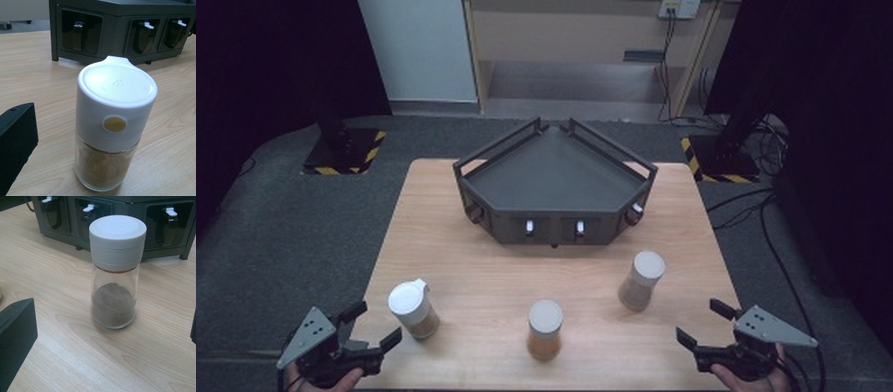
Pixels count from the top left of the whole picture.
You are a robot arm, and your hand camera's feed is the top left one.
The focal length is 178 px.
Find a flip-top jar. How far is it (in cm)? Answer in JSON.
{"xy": [113, 122], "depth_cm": 15.7}
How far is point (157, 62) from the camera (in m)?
0.579
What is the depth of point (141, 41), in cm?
46.2
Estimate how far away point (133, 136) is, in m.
0.176
